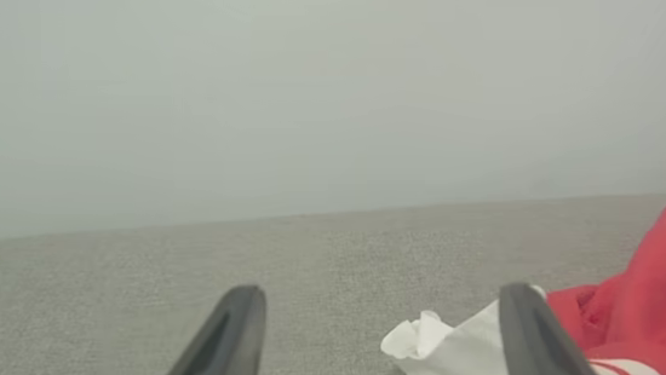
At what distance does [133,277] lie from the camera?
0.382 m

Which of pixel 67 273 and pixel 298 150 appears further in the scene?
pixel 298 150

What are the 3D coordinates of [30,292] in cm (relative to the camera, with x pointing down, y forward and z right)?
(6.4, 37.4, -18.3)

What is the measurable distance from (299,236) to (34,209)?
0.337m

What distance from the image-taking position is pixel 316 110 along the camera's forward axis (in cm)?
59.1

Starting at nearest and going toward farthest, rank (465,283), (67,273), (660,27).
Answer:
(465,283) → (67,273) → (660,27)

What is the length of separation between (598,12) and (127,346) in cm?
51.0

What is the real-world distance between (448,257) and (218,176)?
307 millimetres

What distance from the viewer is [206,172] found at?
610mm

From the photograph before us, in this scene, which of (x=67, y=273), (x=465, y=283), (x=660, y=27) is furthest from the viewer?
(x=660, y=27)

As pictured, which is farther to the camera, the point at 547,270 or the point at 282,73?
the point at 282,73

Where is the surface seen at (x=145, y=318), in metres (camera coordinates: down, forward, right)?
(0.073, 0.331, -0.103)

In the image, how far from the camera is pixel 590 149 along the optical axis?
619 millimetres

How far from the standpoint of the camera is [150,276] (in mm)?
380

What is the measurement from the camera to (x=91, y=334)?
0.323 metres

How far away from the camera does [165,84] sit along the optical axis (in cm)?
57.8

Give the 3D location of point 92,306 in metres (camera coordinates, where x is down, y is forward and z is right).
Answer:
(0.069, 0.350, -0.138)

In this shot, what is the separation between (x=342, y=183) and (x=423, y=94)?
121mm

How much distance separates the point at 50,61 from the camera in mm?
567

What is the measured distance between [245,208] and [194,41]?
0.167 meters

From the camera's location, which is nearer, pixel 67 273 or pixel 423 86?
pixel 67 273

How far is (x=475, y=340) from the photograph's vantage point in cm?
20.0

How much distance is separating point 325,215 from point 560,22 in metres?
0.309
